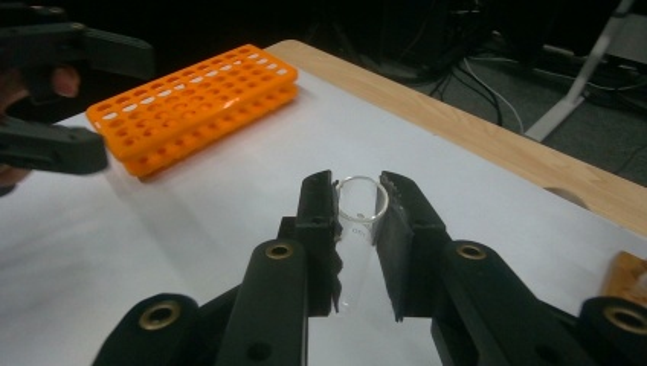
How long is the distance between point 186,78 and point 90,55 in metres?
0.228

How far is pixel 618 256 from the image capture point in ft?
0.891

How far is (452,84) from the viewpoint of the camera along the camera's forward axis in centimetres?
164.2

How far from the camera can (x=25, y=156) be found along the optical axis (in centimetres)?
15.0

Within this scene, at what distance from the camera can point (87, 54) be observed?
0.702 ft

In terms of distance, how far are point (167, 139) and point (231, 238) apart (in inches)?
5.38

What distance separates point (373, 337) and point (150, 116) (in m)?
0.332

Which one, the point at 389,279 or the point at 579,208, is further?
the point at 579,208

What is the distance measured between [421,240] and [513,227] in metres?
0.284

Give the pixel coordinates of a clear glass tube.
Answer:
(359, 229)

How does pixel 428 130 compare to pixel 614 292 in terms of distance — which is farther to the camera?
pixel 428 130

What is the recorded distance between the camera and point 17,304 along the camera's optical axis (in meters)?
0.281

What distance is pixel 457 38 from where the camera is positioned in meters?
1.644

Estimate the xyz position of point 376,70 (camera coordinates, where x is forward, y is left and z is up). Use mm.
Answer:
(1580, -258, 538)

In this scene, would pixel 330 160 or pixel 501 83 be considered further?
pixel 501 83

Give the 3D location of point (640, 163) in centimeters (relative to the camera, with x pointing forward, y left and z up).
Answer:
(121.5, -117.4, 7.2)

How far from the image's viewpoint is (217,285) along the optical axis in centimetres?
28.4

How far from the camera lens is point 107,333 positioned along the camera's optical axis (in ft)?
0.856
